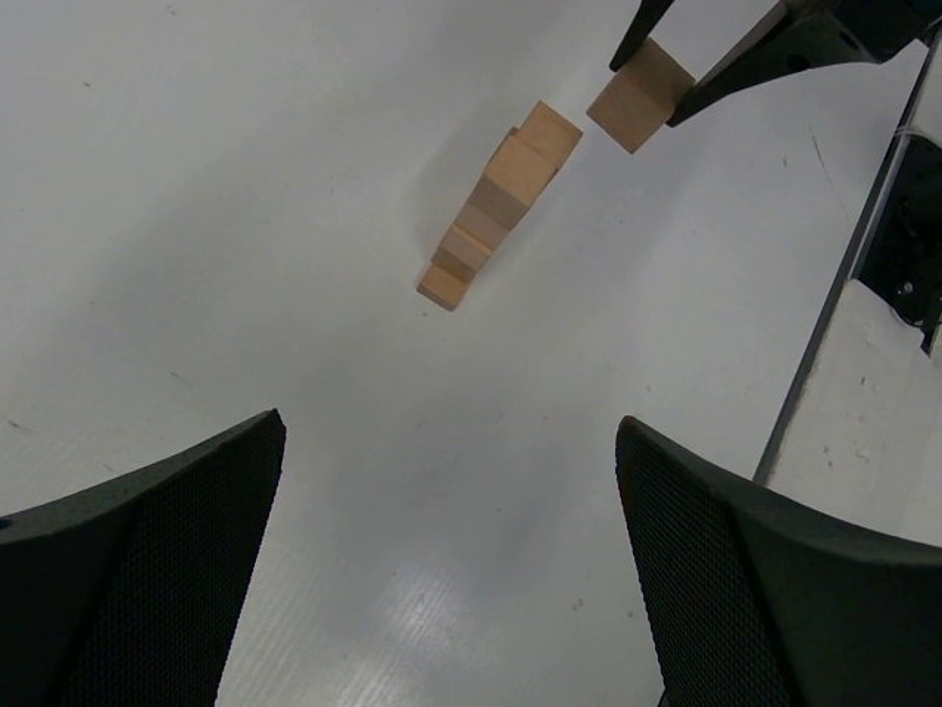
In image terms, is the wood block at (642, 95) left of the end effector?
no

Suppose you drive the end effector forward by 40 cm. Would you still come up short of the wood block at (642, 95)?
no

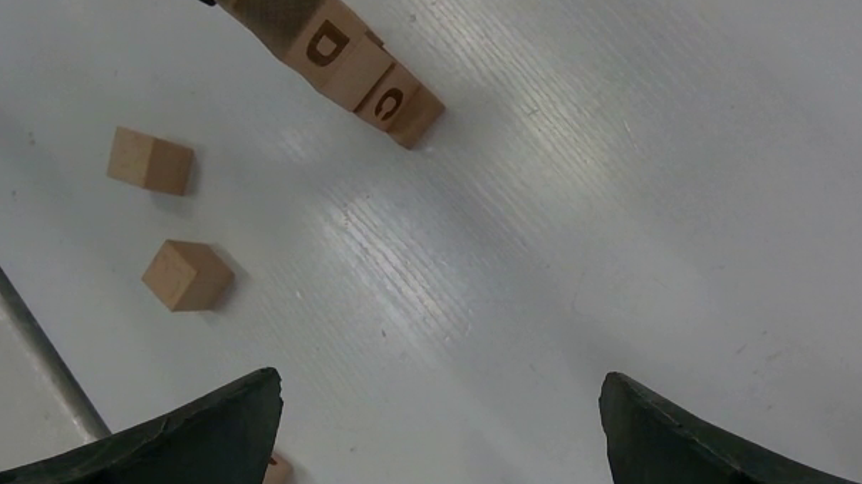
In image terms, is the wood block at (278, 474) left of the end effector?
yes

Suppose you drive the end effector forward by 13 cm. Would you still come up short of the wood block at (278, 474)?
no

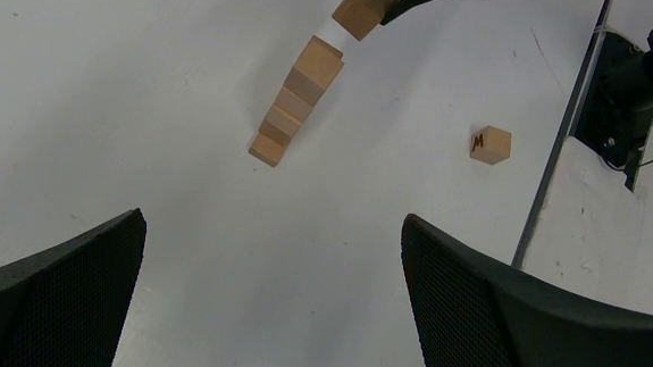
In image terms, is the plain wood block at (318, 64) left of the end effector?
no

Suppose you drive the end effector forward by 9.4 cm. Would you still come up short of the plain wood block at (318, 64)?
yes

